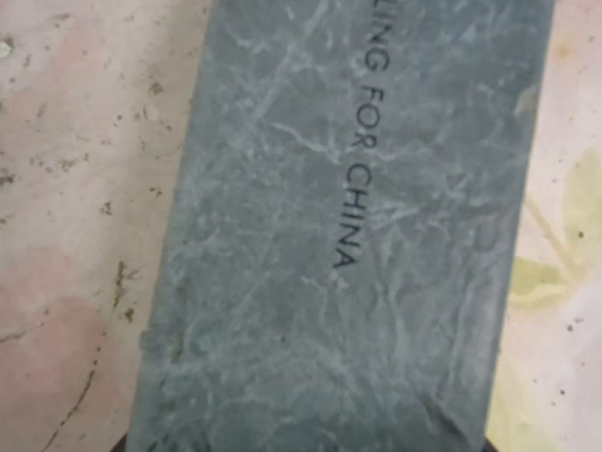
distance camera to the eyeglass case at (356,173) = 0.079 meters.
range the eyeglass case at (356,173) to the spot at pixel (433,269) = 0.022 meters.
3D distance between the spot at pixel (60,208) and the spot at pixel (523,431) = 0.142 meters.
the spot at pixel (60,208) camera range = 0.103 meters.
